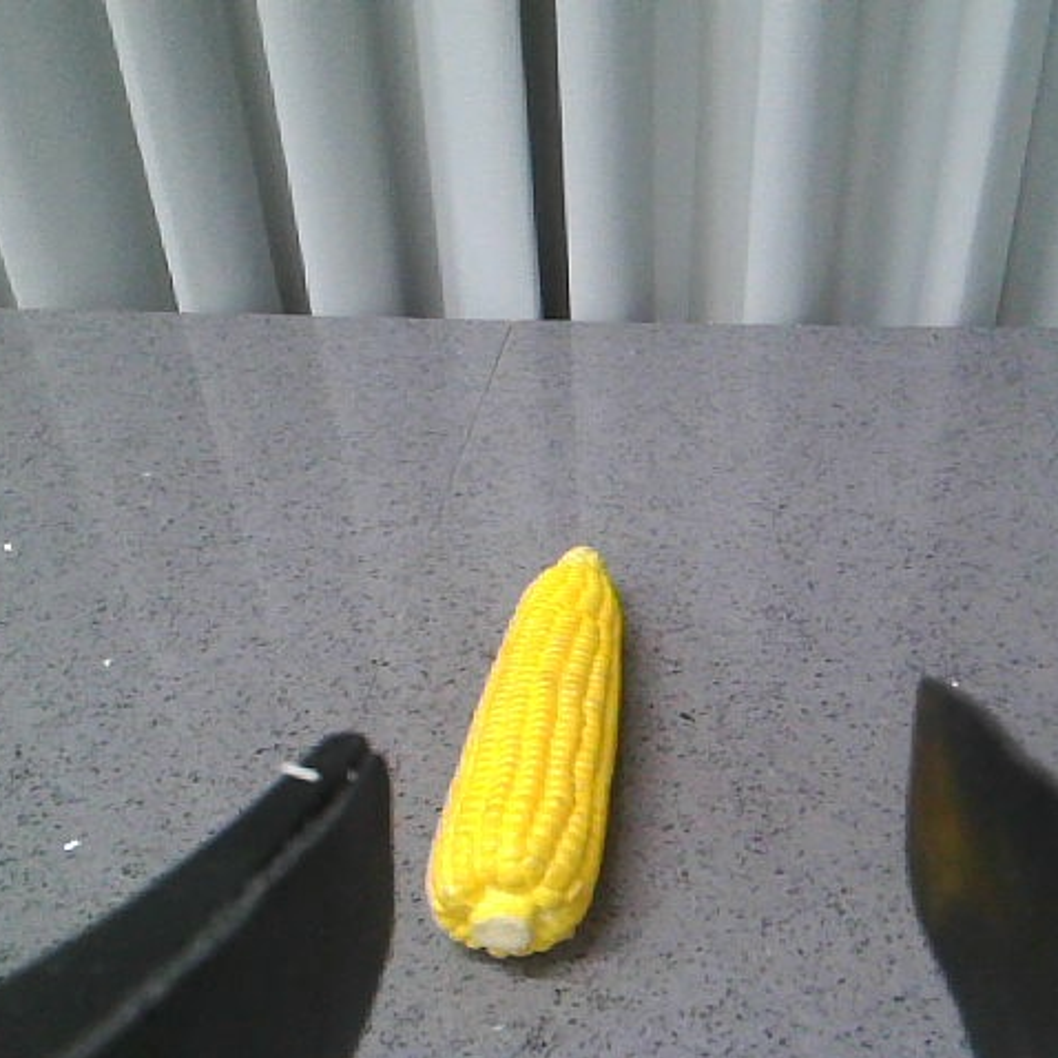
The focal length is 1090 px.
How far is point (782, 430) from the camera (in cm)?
59.4
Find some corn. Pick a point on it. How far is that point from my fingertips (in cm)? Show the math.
Where the fingertips would meet: at (663, 804), depth ≈ 11.7 cm
Corn: at (516, 853), depth ≈ 30.4 cm
Forward = object depth - fingertip depth = 30.4 - 11.7 = 18.7 cm
Right of the fingertips ≈ -3.6 cm
Down from the fingertips ≈ 6.5 cm
Total distance = √(forward² + right² + down²) = √(18.7² + (-3.6)² + 6.5²) = 20.1 cm
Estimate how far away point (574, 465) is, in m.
0.565
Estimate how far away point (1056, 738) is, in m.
0.402
